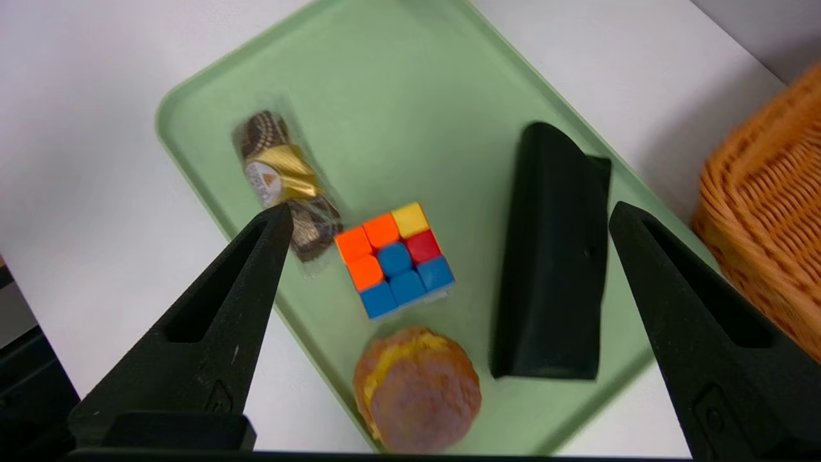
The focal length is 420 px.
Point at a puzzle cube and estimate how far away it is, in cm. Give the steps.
Location: (394, 260)
Edges: (376, 217), (413, 303)
Size in pixels = √((413 - 376)² + (303 - 217)²) = 94 px
Real size ≈ 5.7 cm
Distance from the camera = focal length × real size / size in pixels = 420 × 5.7 / 94 = 25.5 cm
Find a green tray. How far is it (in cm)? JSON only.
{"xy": [408, 87], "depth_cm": 34.0}
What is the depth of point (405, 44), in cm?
35.1
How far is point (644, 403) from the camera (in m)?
0.28
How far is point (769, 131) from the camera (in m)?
0.24
